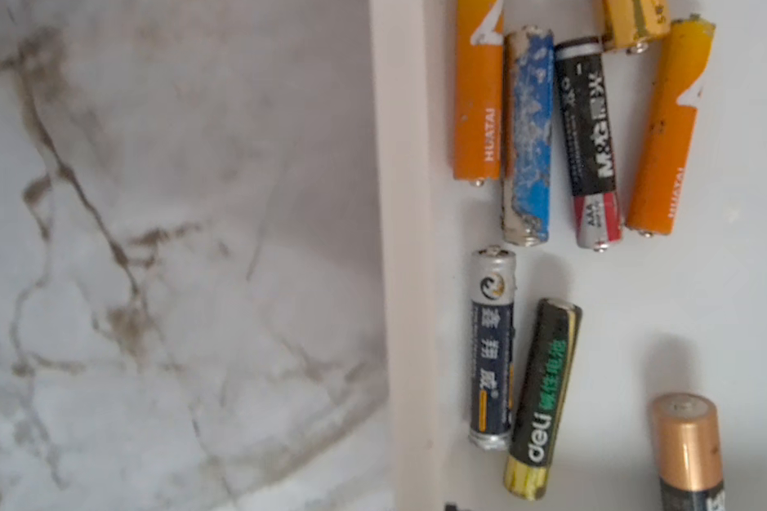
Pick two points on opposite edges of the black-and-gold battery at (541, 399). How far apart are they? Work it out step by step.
Real size ≈ 4.8 cm
Edges: (522, 497), (562, 300)
Size in pixels = √((562 − 522)² + (497 − 300)²) = 201 px
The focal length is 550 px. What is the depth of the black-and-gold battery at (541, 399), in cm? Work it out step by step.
Depth = focal length × real size ÷ size in pixels = 550 × 4.8 ÷ 201 = 13.1 cm
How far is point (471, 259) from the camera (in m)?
0.133
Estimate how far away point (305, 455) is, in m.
0.142
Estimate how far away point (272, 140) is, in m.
0.132
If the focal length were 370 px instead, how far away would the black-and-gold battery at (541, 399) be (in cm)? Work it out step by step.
Depth = focal length × real size ÷ size in pixels = 370 × 4.8 ÷ 201 = 8.8 cm
